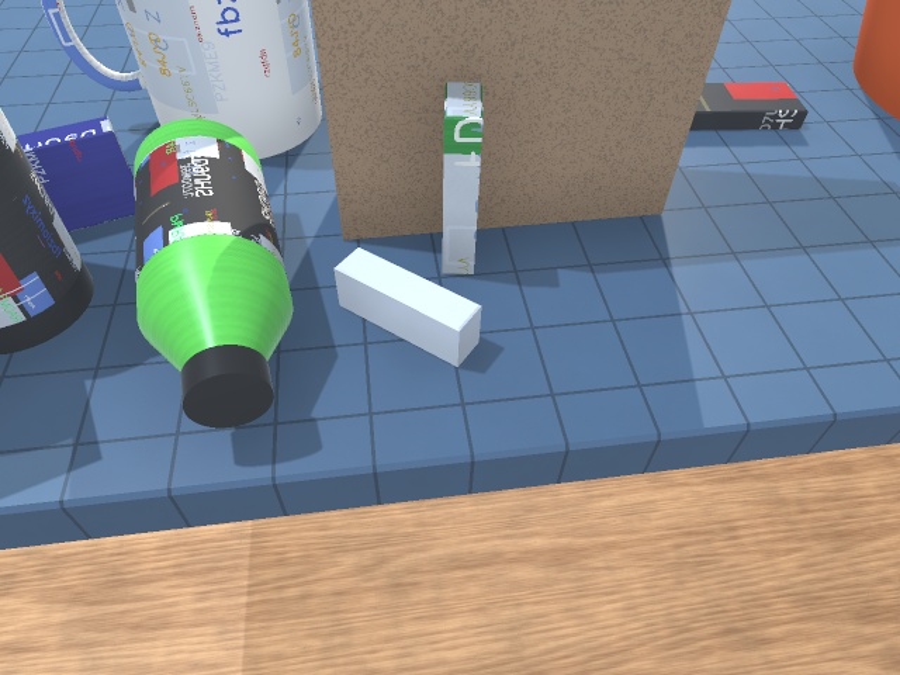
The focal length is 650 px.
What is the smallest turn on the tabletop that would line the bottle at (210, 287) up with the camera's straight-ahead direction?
About 19°
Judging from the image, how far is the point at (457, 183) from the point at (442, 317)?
About 5.7 centimetres
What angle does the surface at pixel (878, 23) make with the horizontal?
About 77°
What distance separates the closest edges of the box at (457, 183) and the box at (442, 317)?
About 2.7 centimetres
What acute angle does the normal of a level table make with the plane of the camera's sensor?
About 49°
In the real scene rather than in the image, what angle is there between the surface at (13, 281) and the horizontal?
About 90°
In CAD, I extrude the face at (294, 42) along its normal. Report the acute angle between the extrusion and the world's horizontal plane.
About 1°
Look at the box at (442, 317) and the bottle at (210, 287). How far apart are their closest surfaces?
About 2.0 centimetres
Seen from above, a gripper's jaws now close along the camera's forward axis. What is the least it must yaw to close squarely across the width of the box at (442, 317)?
About 33°
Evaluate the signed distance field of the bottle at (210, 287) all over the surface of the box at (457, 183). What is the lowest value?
About 7.0 centimetres
